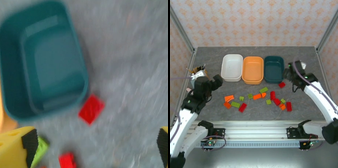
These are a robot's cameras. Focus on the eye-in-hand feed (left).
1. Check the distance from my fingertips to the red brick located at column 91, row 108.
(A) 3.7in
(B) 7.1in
(B)
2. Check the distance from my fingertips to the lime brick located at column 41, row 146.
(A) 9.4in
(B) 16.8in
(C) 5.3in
(A)
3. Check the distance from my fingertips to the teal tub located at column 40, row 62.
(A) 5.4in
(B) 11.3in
(B)
